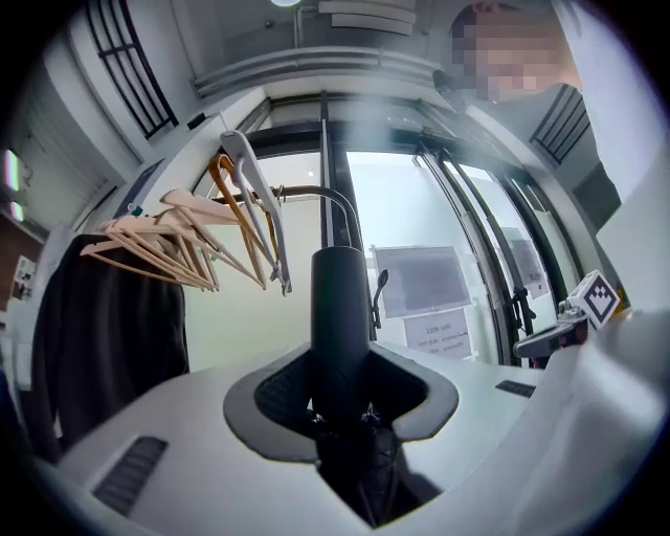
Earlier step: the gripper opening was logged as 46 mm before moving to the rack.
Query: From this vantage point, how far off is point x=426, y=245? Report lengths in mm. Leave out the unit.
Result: 686
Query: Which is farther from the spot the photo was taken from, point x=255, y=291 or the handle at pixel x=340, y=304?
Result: point x=255, y=291
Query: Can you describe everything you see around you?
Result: I see a wide fisheye view of a bright room with tall dark-framed windows and papers with writing on the glass. Several wooden hangers and a grey one hang from a curved metal rail at the left, near some dark fabric. A person with a blurred face is at the upper right, and a device with a black-and-white square marker is at the right.
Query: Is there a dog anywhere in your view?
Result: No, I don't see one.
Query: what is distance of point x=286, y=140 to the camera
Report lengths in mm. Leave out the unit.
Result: 996
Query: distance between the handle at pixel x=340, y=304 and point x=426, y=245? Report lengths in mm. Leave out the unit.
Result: 745
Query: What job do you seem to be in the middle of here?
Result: It looks like I'm handling clothes hangers on a rack, though the exact step isn't clear.
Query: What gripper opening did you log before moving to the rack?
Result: 46 mm
